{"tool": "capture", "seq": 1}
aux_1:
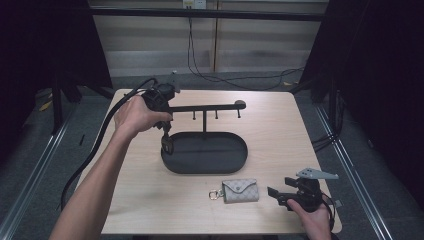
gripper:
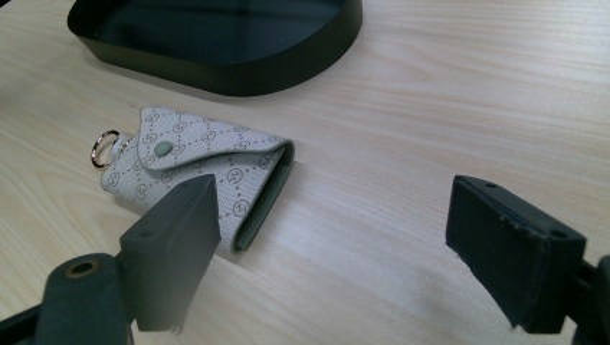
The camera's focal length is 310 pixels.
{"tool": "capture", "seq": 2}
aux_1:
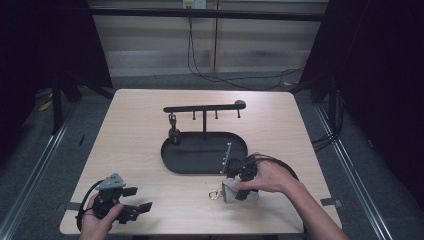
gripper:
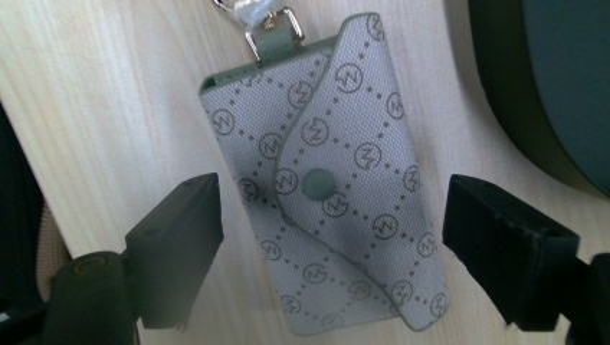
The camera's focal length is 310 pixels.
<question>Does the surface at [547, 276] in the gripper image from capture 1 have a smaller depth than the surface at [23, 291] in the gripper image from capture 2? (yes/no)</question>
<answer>Yes.</answer>
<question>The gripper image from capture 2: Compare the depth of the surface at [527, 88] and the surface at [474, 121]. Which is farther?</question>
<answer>surface at [474, 121]</answer>
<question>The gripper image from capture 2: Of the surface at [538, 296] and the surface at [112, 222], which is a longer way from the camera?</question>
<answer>surface at [112, 222]</answer>
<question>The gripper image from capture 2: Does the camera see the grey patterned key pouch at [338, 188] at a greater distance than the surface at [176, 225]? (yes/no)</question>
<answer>Yes.</answer>
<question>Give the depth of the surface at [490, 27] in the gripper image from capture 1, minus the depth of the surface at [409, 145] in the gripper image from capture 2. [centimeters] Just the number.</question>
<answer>10.1</answer>
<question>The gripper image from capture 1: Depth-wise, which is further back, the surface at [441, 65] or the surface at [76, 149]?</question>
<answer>surface at [76, 149]</answer>
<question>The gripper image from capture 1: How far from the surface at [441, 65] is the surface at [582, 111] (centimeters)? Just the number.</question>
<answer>7.6</answer>
